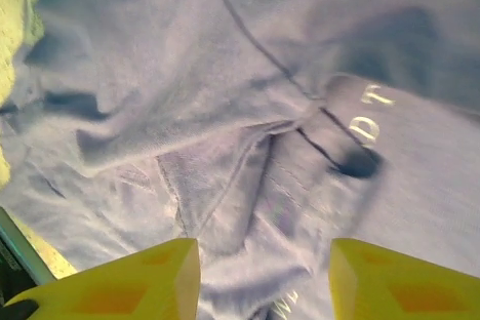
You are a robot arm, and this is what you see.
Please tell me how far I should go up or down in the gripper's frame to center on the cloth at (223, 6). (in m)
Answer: up by 0.035m
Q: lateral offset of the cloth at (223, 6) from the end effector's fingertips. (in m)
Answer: left by 0.017m
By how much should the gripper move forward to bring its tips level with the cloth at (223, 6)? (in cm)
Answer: about 10.8cm
